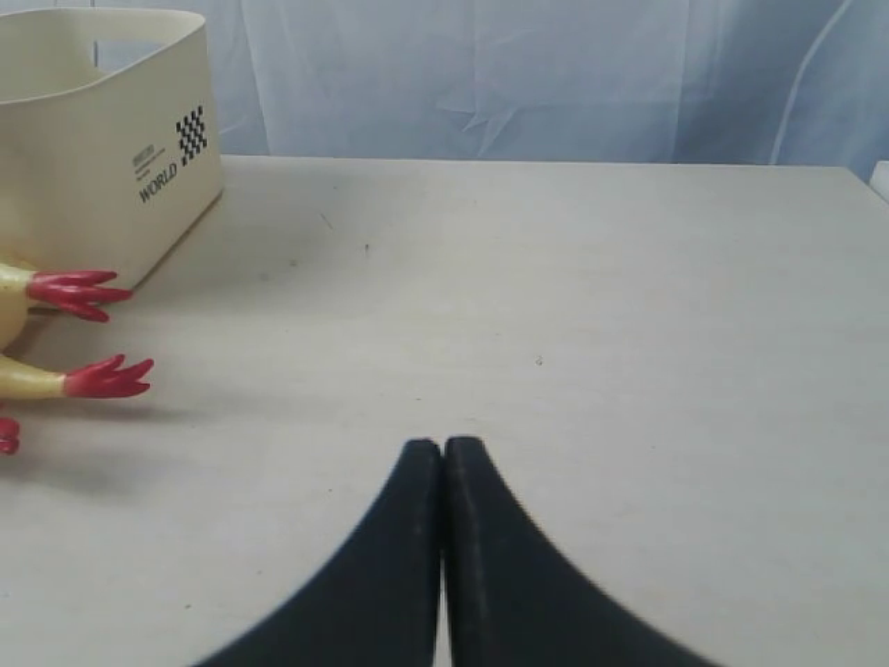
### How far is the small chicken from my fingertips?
11.2in

